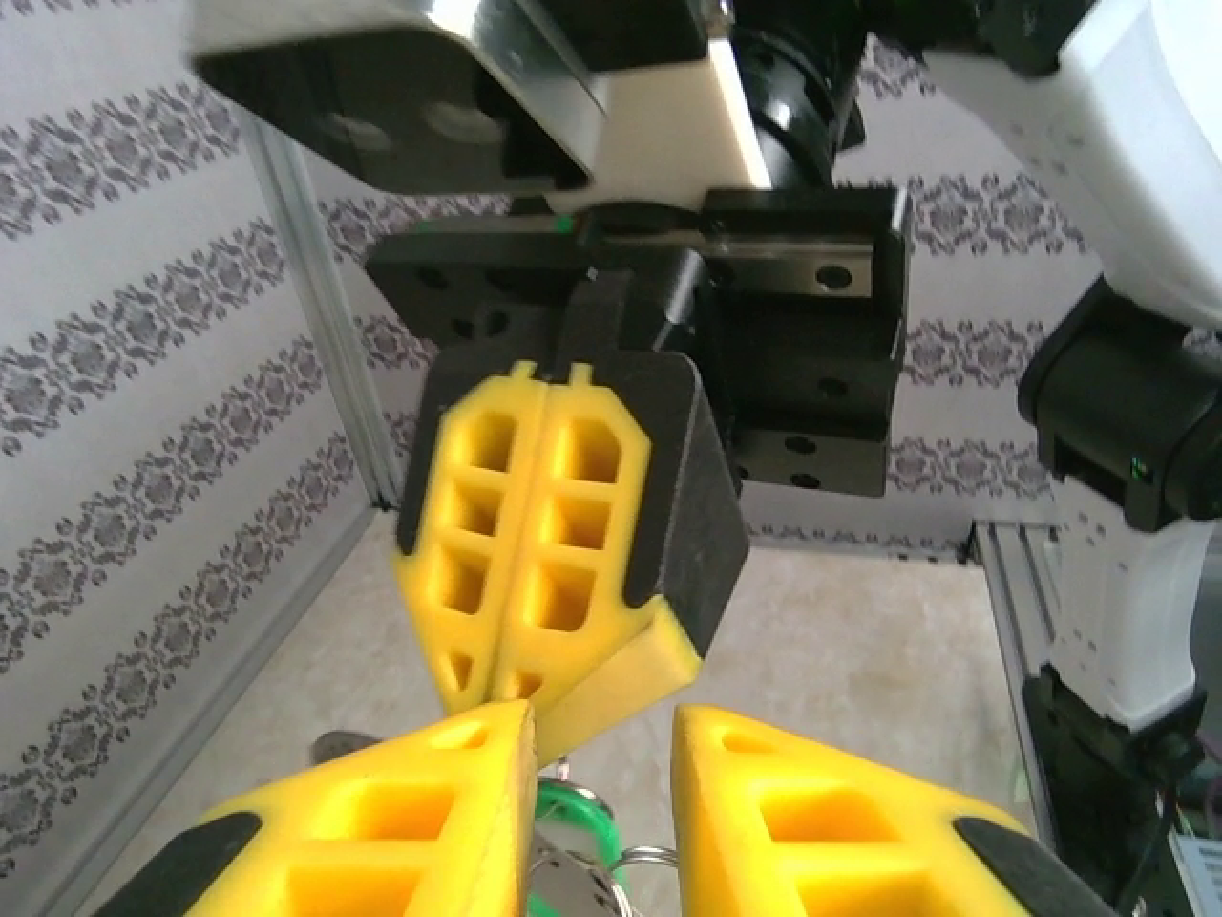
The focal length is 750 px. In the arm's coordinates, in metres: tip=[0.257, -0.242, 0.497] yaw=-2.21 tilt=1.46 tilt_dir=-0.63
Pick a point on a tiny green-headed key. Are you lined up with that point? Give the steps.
Tiny green-headed key: at (569, 818)
Where the gripper would land if it went straight down: below the image
Offset right in the image ≈ -0.011 m
Offset up in the image ≈ 0.018 m
Image right, in the arm's axes = (cos(yaw), sin(yaw)) = (cos(-2.21), sin(-2.21)) = (-0.597, -0.803)
Image up, in the arm's axes = (-sin(yaw), cos(yaw)) = (0.803, -0.597)
Move = offset right · image right + offset up · image up = -0.011 · (-0.597, -0.803) + 0.018 · (0.803, -0.597) = (0.021, -0.002) m
Goal = tip + move = (0.257, -0.242) + (0.021, -0.002) = (0.278, -0.244) m
Distance to move = √(0.021² + (-0.002)²) = 0.021 m
Lined up (within 0.02 m)? 0.021 ≥ 0.02, so no
